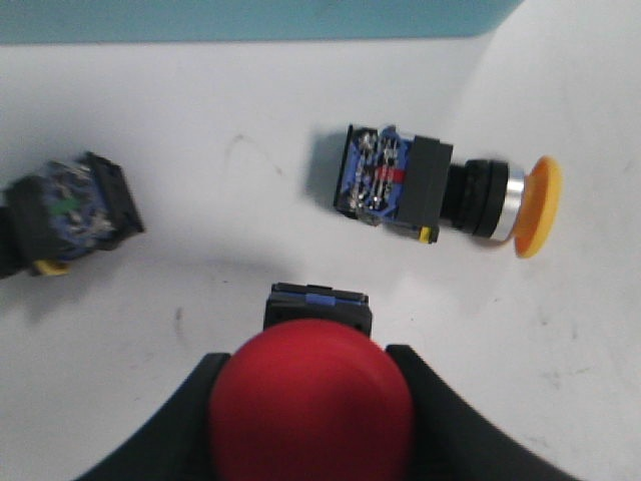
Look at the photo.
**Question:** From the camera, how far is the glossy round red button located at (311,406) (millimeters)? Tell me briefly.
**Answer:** 80 millimeters or so.

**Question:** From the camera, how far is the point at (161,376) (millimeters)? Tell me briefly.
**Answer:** 225 millimeters or so.

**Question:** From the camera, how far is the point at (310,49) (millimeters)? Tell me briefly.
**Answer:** 223 millimeters or so.

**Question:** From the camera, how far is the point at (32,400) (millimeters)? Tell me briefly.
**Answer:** 228 millimeters or so.

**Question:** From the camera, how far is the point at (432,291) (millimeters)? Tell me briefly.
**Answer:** 218 millimeters or so.

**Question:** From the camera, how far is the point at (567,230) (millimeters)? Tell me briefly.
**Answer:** 216 millimeters or so.

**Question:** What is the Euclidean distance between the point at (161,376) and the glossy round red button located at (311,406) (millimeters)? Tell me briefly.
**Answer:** Looks like 167 millimeters.

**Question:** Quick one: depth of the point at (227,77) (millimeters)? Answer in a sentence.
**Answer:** Its depth is about 226 millimeters.

